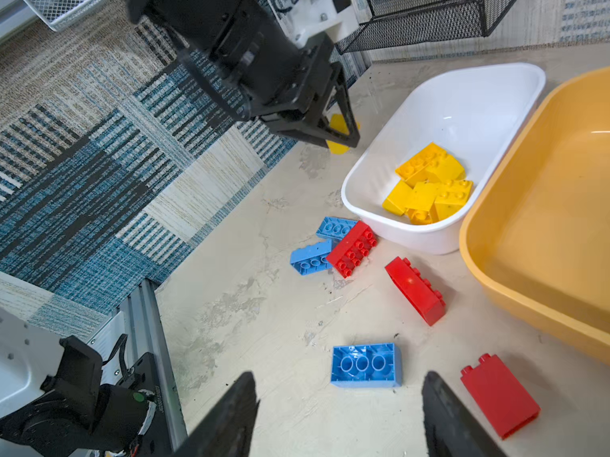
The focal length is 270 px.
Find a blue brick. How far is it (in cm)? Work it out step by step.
Location: (364, 365)
Edge pixels: (331, 365), (401, 364)
Apparent span = sqrt((401 - 331)**2 + (365 - 364)**2) = 70 px
Physical span ~ 6.9 cm
Depth = focal length * physical span / apparent span = 270 * 6.9 / 70 = 26.6 cm
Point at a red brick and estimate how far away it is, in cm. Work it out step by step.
Location: (500, 398)
Edge pixels: (479, 407), (518, 380)
Apparent span = sqrt((518 - 479)**2 + (407 - 380)**2) = 47 px
Physical span ~ 3.2 cm
Depth = focal length * physical span / apparent span = 270 * 3.2 / 47 = 18.4 cm
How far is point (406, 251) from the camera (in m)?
0.330
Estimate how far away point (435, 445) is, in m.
0.085
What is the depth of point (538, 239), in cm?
26.0
